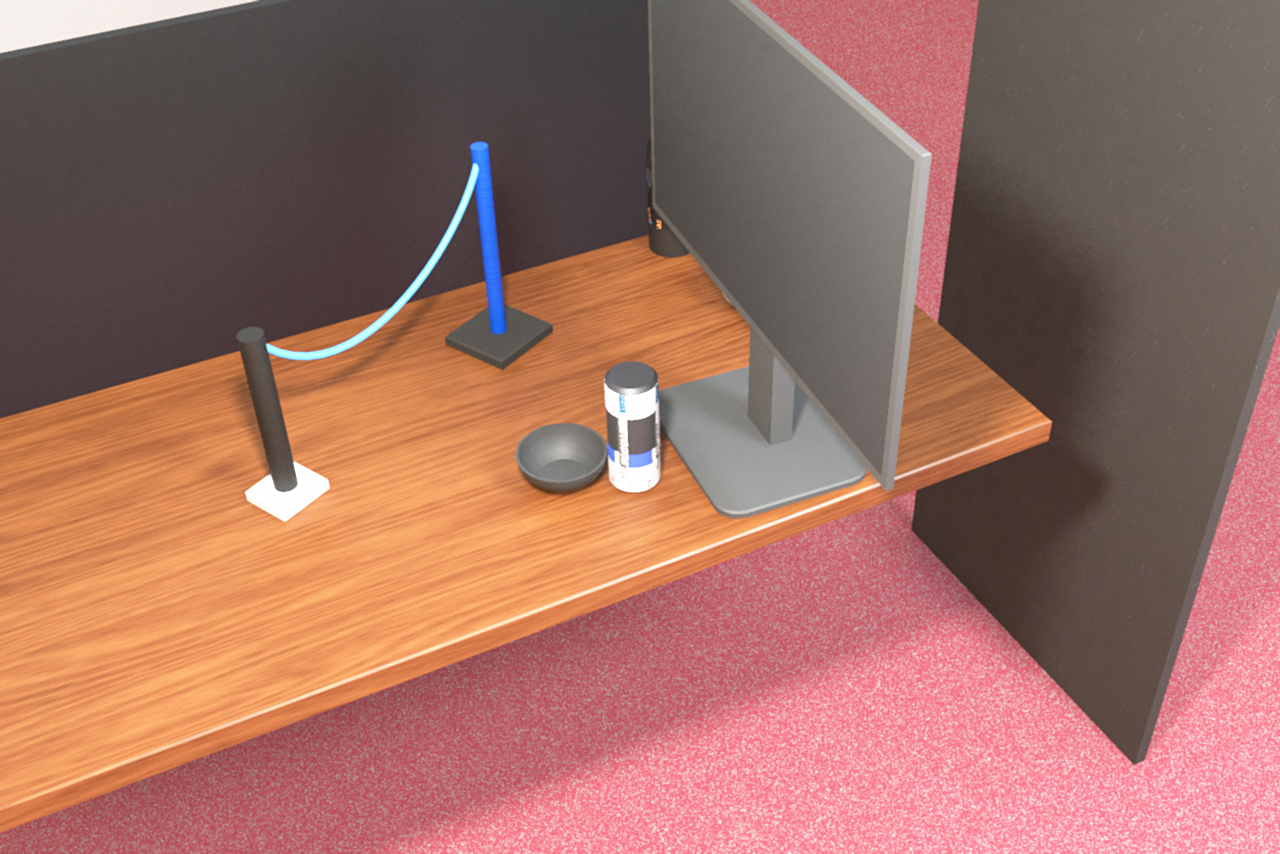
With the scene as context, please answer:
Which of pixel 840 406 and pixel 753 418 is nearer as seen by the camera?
pixel 840 406

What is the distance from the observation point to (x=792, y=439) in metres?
1.521

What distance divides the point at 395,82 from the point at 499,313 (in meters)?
0.422

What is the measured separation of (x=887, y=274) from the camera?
3.763 feet

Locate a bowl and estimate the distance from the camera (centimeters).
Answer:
(561, 456), 151.6 centimeters

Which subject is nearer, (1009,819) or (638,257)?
(638,257)

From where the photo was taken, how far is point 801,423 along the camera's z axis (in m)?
1.542

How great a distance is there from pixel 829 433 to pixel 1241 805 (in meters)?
0.994

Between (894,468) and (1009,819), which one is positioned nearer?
(894,468)

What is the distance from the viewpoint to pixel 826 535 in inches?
98.60

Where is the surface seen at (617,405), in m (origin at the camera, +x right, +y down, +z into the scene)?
(-0.022, -0.021, 1.405)

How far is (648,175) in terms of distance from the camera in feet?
5.800

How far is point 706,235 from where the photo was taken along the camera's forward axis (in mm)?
1501

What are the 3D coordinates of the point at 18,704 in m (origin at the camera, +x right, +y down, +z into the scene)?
(-0.551, 0.246, 1.280)

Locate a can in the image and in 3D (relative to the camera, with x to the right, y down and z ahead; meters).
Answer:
(633, 426), at (-0.006, 0.000, 1.417)

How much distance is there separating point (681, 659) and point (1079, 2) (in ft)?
3.739

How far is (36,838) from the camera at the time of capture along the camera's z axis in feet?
6.764

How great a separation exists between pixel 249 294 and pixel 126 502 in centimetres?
54.4

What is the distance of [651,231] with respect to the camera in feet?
5.949
